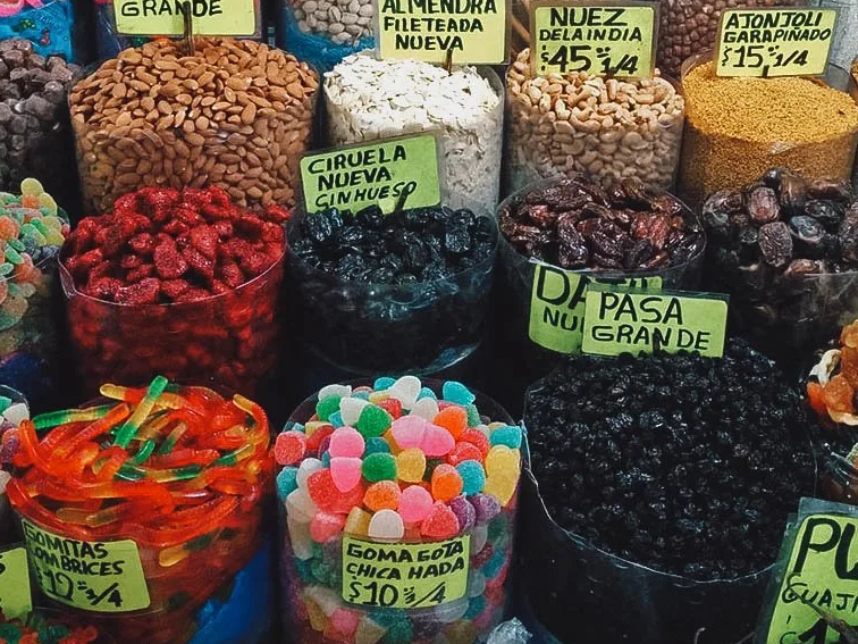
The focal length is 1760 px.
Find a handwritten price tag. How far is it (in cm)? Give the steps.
Position in the image: (87, 571)
Edge pixels: (27, 550), (149, 594)
Span in pixels = √((149 − 27)² + (594 − 550)²) = 130 px
Real span ≈ 9.1 cm
Depth = focal length × real span ÷ span in pixels = 1760 × 9.1 ÷ 130 = 123.2 cm
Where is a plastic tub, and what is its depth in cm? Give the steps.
Position in the image: (179, 337)
Edge pixels: (70, 337), (277, 334)
Span in pixels = √((277 − 70)² + (337 − 334)²) = 207 px
Real span ≈ 16.2 cm
Depth = focal length × real span ÷ span in pixels = 1760 × 16.2 ÷ 207 = 137.7 cm
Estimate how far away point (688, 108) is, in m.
1.597
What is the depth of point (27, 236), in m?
1.400
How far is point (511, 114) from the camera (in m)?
1.574
